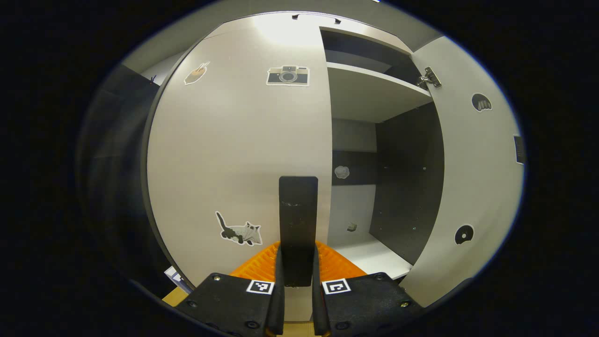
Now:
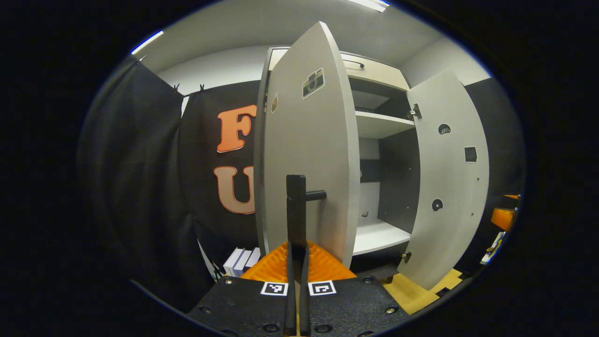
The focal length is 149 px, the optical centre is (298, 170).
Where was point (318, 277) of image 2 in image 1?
on the gripper
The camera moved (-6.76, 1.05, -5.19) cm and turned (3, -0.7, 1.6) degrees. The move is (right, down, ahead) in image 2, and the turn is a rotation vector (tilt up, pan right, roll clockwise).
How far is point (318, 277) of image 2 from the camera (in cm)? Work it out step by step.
In image 1: it moves with the camera, so can't triangulate
Depth ≈ 2.4 cm
